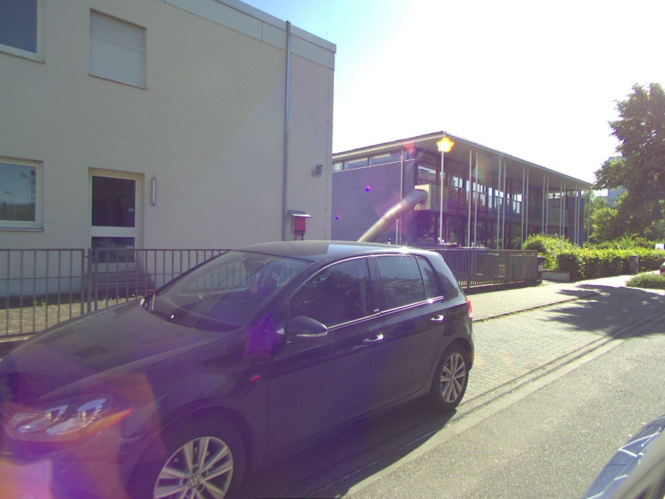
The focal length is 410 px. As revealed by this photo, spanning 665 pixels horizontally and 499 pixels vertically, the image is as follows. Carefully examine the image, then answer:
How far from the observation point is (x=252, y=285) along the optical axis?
329 cm

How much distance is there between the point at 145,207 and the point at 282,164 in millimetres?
4719

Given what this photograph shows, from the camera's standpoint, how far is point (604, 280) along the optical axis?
1766cm

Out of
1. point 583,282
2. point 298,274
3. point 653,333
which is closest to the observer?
point 298,274

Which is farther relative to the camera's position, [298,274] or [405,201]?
[405,201]

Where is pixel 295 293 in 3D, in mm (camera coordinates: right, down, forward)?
(-383, 434, 4212)

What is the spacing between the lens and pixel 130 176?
1032cm

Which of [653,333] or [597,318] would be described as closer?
[653,333]

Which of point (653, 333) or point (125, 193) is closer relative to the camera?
point (653, 333)

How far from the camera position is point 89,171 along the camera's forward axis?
9.63 m

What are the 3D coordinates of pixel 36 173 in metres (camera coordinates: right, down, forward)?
(-6.63, -1.64, 8.75)

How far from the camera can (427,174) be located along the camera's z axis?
91.2 feet

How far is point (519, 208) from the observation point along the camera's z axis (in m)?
31.0

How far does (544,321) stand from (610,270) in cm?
1661

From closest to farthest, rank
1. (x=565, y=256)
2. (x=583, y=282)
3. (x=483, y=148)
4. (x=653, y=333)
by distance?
1. (x=653, y=333)
2. (x=583, y=282)
3. (x=565, y=256)
4. (x=483, y=148)

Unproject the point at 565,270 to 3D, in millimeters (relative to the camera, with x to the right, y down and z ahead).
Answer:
(9780, 862, 18215)

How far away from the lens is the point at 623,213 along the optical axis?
1835cm

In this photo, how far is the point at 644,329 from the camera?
321 inches

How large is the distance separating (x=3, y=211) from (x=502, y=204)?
1088 inches

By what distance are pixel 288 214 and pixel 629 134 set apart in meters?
13.8

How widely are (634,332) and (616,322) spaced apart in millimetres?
1038

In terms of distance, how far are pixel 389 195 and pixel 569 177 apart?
784 inches

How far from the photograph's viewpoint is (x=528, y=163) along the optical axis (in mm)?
29728
